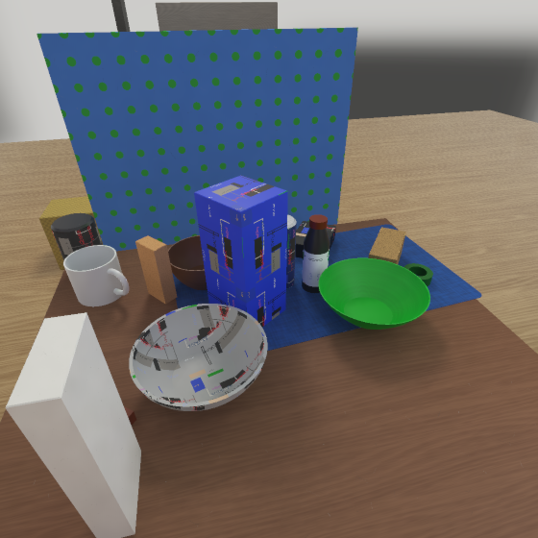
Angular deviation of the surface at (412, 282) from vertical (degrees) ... 34
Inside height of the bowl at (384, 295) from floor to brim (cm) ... 5.3
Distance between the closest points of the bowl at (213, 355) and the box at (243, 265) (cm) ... 0.5
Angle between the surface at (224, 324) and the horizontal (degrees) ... 53
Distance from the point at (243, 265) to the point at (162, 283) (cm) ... 19.4
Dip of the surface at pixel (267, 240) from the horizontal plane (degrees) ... 90
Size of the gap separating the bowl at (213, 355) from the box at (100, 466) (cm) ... 3.3
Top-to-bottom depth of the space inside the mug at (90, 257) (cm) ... 6.9
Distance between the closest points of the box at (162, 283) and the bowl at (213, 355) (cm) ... 9.3
